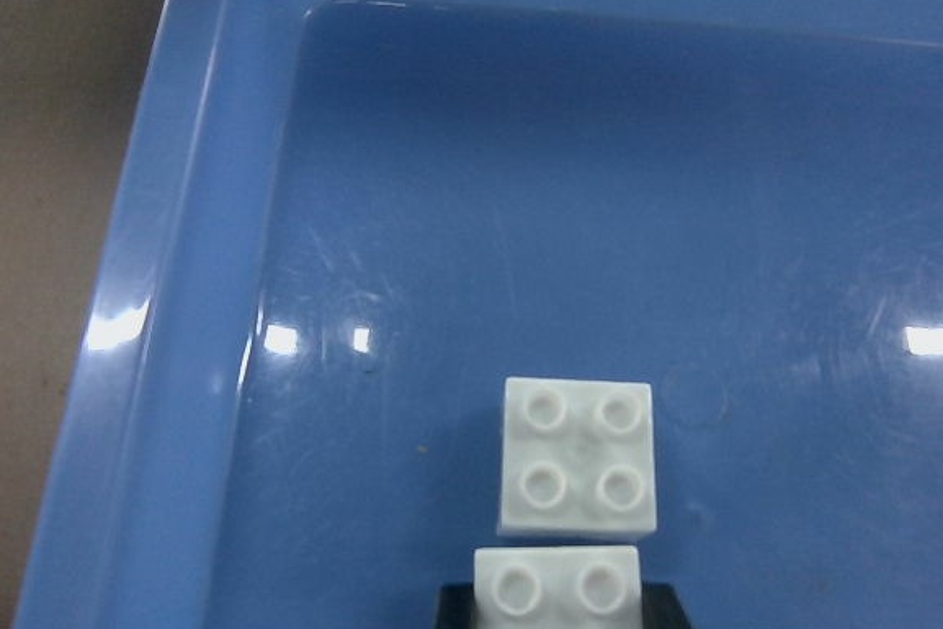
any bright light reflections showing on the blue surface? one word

yes

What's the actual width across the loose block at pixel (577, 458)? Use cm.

3.2

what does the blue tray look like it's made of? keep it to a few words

smooth, glossy plastic

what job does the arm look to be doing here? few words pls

handling white toy bricks

